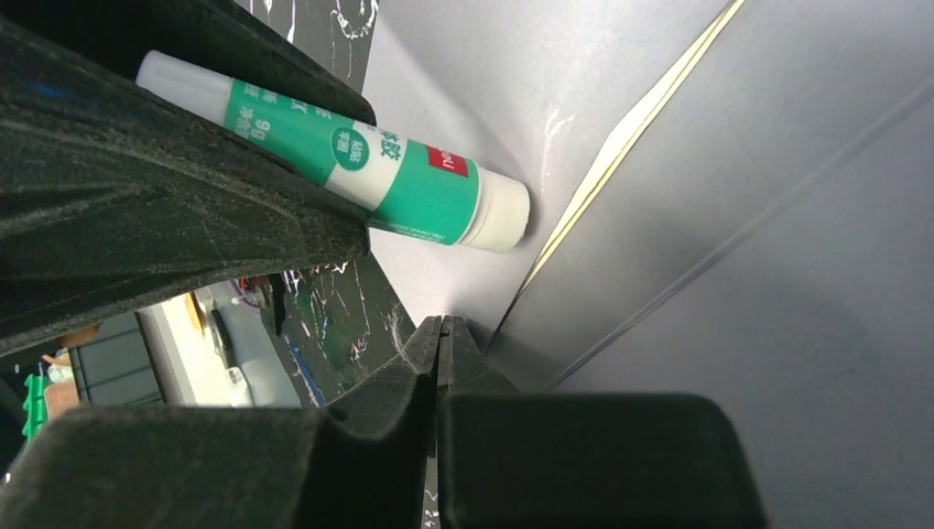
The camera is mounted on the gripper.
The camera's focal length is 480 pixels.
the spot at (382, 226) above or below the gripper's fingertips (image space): above
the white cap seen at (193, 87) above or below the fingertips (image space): above
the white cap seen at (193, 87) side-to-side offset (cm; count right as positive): -3.4
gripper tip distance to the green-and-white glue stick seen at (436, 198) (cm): 6.5
